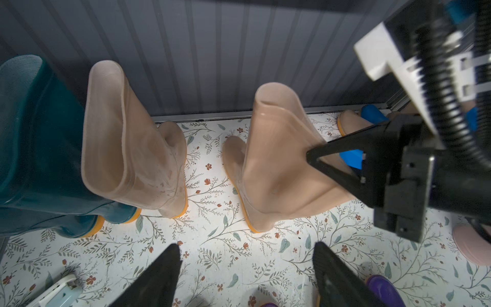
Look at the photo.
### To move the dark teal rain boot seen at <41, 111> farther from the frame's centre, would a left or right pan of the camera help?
right

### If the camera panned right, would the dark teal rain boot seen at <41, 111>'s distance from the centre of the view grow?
yes

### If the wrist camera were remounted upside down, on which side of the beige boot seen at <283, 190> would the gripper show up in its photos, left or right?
right

